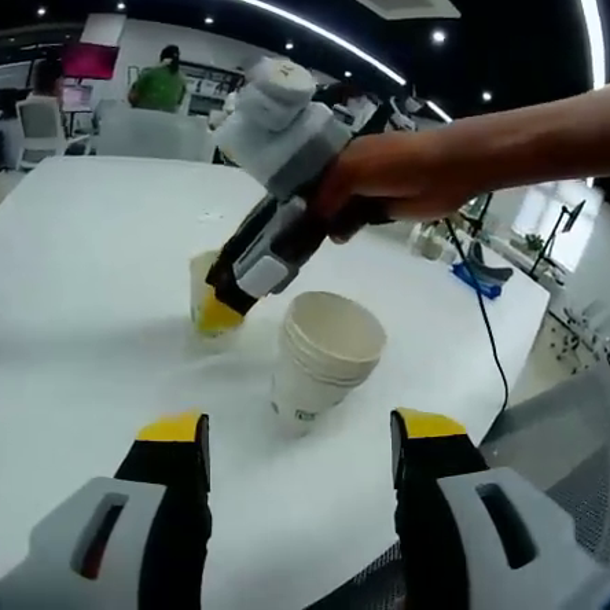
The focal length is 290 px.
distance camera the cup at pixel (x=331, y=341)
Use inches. 9.0 in
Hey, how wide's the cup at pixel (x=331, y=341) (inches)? 2.4 in
